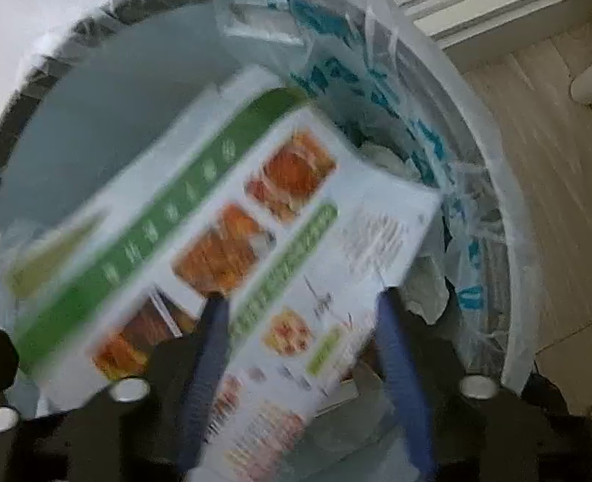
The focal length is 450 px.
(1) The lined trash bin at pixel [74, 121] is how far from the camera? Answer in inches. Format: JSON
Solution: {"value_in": 8.6}
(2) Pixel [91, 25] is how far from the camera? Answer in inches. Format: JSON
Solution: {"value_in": 7.0}
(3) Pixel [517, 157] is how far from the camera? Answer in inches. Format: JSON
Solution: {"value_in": 16.2}
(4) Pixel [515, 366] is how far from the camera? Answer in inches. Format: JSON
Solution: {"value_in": 4.5}
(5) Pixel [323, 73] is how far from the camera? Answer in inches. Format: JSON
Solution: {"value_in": 7.4}
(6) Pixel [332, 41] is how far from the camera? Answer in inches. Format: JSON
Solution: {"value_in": 6.3}
